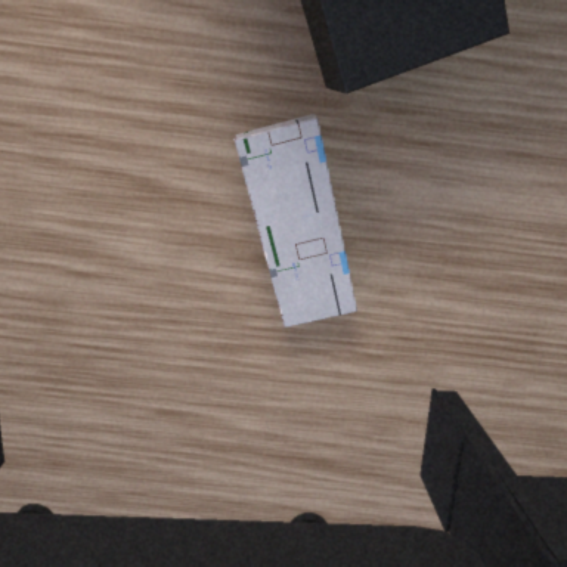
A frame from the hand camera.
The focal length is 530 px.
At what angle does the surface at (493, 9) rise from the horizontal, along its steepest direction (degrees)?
0
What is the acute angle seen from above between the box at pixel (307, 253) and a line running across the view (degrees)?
77
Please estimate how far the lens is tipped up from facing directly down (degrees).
22
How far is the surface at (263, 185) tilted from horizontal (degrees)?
0
